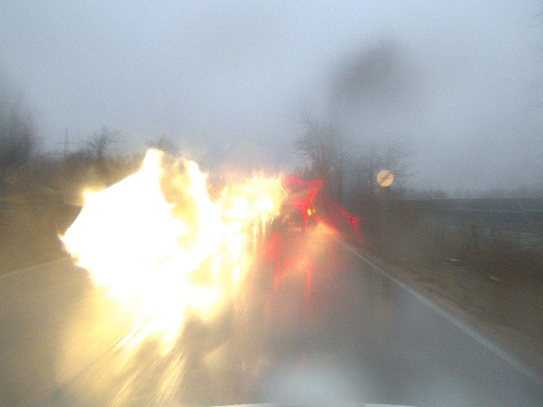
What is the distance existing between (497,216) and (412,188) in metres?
3.01

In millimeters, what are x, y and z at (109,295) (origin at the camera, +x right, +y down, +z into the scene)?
(-2563, 1388, 8813)

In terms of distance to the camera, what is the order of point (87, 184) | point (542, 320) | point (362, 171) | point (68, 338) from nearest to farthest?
point (68, 338) < point (542, 320) < point (362, 171) < point (87, 184)

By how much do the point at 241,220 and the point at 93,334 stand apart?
35.0 m

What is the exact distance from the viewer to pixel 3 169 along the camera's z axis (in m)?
20.2

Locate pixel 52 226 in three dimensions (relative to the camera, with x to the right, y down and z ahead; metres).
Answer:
(-9.01, 0.89, 22.98)

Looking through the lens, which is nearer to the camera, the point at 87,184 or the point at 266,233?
the point at 266,233

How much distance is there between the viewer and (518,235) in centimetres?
1767

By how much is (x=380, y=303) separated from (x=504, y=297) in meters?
10.3

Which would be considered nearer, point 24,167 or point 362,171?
point 362,171

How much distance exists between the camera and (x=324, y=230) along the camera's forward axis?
19.1 metres

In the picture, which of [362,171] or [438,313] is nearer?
[438,313]

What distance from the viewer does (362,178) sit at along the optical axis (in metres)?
19.0

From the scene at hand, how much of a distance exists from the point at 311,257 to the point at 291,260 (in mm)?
699

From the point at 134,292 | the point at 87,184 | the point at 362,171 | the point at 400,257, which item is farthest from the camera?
the point at 87,184

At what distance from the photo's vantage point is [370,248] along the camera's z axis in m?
18.6

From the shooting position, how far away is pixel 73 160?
2964 cm

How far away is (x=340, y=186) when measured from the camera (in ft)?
62.8

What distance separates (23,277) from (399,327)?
12363 mm

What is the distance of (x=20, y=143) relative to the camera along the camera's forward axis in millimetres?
22053

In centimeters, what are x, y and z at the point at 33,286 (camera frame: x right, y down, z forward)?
(-418, 139, 983)

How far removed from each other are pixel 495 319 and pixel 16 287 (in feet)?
26.1

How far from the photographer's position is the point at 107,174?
3252cm
